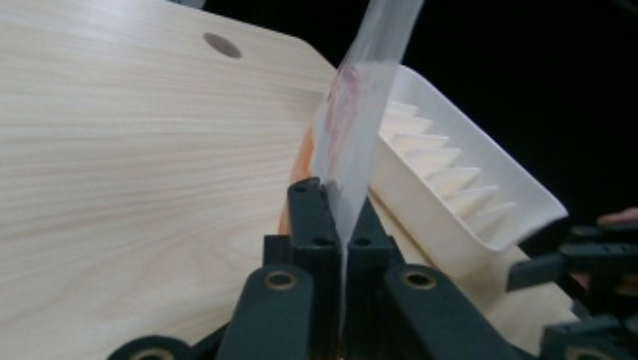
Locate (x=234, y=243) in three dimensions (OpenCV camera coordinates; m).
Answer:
(-0.053, 0.040, 0.258)

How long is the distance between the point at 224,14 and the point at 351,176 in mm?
1434

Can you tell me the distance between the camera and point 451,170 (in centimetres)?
41.9

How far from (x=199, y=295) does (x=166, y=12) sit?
369mm

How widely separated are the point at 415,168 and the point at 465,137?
0.111m

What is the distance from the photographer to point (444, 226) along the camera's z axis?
0.367 metres

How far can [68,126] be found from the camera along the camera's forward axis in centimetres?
24.4

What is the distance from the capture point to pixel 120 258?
0.201 meters

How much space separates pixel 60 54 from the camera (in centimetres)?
29.0

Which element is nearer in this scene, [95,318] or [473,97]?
[95,318]

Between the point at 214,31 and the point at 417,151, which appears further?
the point at 214,31

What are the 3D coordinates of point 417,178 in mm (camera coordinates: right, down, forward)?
(86, -2, 378)

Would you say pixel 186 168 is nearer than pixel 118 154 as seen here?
No

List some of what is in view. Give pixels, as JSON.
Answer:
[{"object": "tray", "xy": [459, 185]}, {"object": "bag", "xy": [363, 99]}]

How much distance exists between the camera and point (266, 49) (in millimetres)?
571

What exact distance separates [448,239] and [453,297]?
1.029 ft

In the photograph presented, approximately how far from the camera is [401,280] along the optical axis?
0.072 metres

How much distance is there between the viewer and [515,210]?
42.9 centimetres
